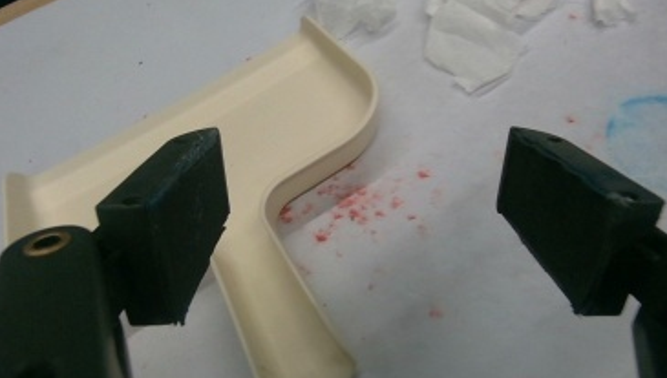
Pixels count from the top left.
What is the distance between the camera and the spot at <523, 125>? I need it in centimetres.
Around 17.2 cm.
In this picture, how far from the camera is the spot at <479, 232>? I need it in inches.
Around 5.9 in.
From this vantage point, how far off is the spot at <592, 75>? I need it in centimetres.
Around 17.9 cm.
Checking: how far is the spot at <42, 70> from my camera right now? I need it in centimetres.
Around 27.9 cm.
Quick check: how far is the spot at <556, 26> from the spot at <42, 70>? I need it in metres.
Around 0.329 m.
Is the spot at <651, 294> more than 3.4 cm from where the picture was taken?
Yes.
